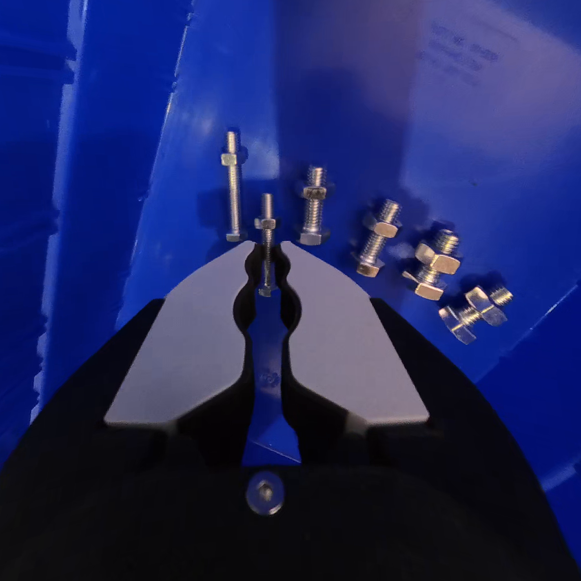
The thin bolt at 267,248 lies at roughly 133mm from the camera.
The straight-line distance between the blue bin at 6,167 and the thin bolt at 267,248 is 85mm.
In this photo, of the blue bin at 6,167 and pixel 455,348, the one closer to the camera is the blue bin at 6,167.
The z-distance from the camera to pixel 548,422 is 137mm.
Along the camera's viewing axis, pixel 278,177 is 132mm out.
